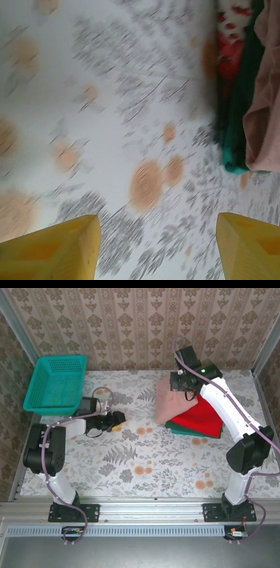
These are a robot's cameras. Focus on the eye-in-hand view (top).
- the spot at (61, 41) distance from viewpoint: 5.1 in
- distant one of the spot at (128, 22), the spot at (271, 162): the spot at (271, 162)
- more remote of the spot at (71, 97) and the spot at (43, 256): the spot at (71, 97)
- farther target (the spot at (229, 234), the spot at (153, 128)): the spot at (153, 128)
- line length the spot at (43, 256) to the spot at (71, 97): 3.4 in
